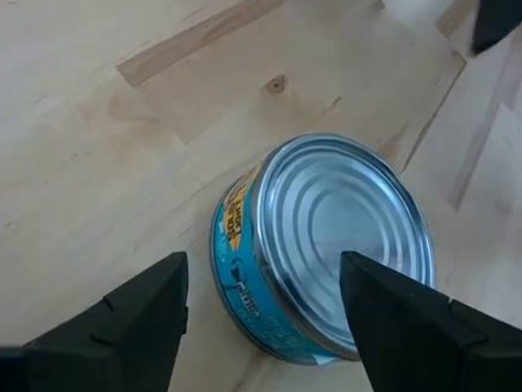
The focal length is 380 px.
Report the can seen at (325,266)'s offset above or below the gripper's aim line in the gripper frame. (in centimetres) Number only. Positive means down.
0.7

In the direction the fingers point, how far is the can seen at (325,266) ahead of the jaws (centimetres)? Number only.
1.2

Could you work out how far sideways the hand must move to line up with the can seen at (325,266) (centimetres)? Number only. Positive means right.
2.0

